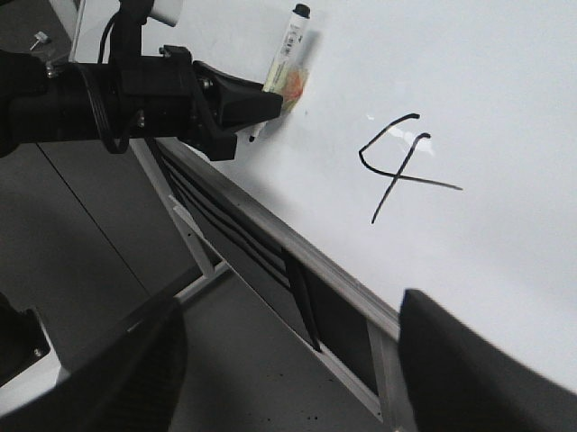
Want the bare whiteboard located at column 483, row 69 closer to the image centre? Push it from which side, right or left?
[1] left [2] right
2
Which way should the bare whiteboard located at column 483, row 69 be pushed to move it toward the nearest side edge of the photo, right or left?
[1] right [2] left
1
